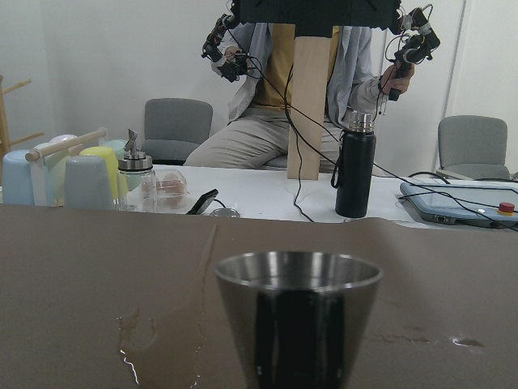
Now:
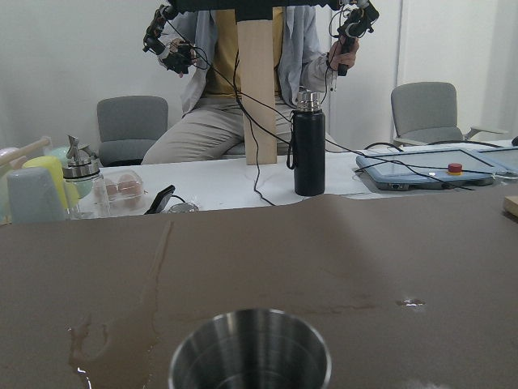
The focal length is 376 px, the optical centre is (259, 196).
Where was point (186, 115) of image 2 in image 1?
[232, 123]
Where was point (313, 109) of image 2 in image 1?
[365, 130]
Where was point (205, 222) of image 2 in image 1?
[252, 230]
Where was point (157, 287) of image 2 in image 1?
[204, 288]
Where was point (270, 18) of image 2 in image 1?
[329, 36]
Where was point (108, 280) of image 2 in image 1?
[155, 275]
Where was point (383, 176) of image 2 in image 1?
[428, 206]
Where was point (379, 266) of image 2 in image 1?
[432, 299]
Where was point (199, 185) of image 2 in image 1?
[239, 193]
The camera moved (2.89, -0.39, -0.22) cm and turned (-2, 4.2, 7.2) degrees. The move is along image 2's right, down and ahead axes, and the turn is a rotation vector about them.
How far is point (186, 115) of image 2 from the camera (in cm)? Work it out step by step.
Same point in image 1: (232, 123)
Lens distortion: small
Without the rotation = (232, 123) rotated by (2, -4.2, -7.2) degrees = (194, 114)
Disparity in x = 194 - 186 = 8 px, too small to triangulate
Estimated depth ≈ 144.0 cm
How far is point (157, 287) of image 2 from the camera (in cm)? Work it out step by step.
Same point in image 1: (204, 288)
Lens distortion: small
Without the rotation = (204, 288) rotated by (2, -4.2, -7.2) degrees = (187, 283)
Disparity in x = 187 - 157 = 30 px
Pixels from centre = 187 - 259 = -72 px
Depth = (focal length * move right - pixels from centre * move ahead) / disparity = (376 * 2.89 - (-72) * (-0.22)) / 30 = (1086.64 - 15.84) / 30 = 1070.8 / 30 = 35.7 cm
